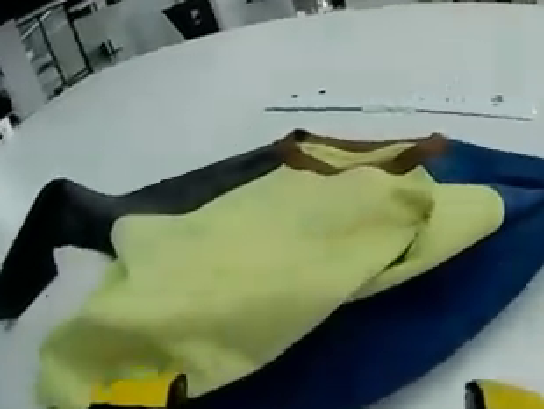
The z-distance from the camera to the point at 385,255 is 6.5 in.
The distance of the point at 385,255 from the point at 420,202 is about 1.6 in.
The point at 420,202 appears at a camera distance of 7.2 in.
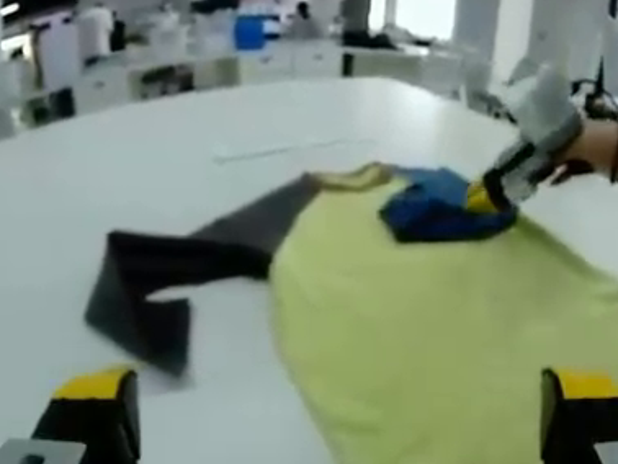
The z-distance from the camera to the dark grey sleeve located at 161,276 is 12.0 in.
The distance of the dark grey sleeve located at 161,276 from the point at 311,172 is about 10.4 in.
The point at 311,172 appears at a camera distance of 19.2 in.
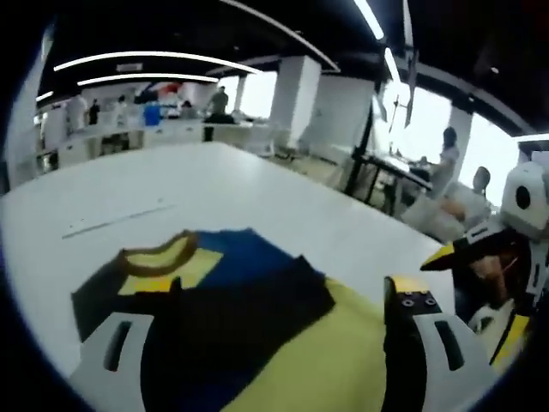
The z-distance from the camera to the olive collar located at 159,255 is 8.2 in.
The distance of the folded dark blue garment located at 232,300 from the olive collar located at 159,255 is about 4.9 in.
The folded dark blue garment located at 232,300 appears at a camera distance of 7.1 in.
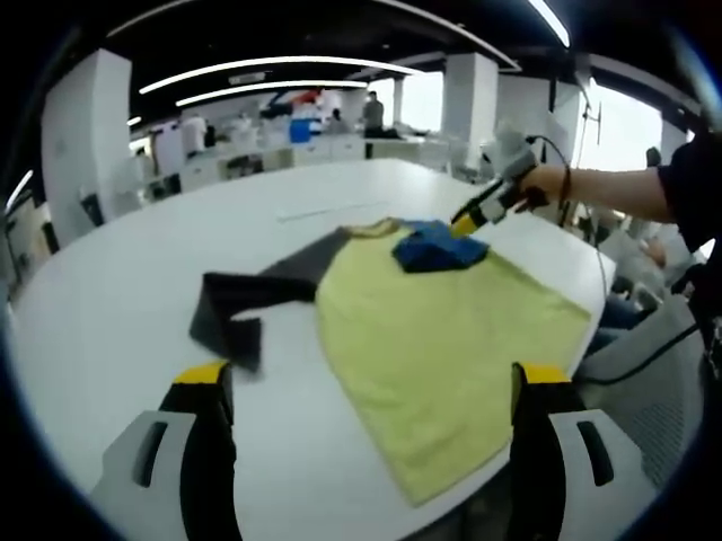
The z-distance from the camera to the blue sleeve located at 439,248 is 14.8 in.
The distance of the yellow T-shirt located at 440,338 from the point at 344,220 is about 13.7 in.
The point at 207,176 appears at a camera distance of 69.8 in.
